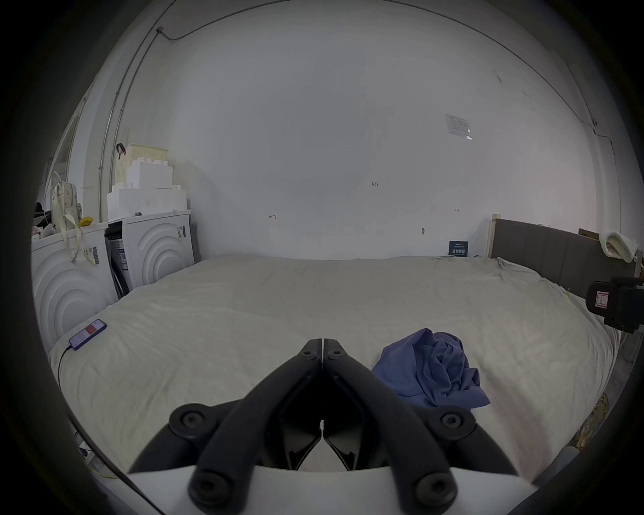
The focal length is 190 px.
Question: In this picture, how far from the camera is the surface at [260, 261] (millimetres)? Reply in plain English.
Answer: The surface at [260, 261] lies at roughly 1060 millimetres from the camera.

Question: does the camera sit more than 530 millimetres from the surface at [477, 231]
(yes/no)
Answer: Yes.

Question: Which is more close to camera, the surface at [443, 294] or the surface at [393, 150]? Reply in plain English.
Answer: The surface at [443, 294] and the surface at [393, 150] differ in depth, and the closer of them is the surface at [443, 294].

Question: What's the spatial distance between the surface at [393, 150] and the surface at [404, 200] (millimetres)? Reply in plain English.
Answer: The vector from the surface at [393, 150] to the surface at [404, 200] has a length of 334 millimetres.

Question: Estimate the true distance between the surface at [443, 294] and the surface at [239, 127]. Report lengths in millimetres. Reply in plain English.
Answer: Between the surface at [443, 294] and the surface at [239, 127], the distance is 1533 millimetres.

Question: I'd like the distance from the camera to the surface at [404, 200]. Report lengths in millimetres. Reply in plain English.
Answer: The surface at [404, 200] has a depth from the camera of 1102 millimetres.

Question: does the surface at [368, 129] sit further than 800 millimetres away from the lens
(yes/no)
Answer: Yes.

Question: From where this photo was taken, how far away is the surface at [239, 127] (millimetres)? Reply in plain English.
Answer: The surface at [239, 127] is at a depth of 1038 millimetres.

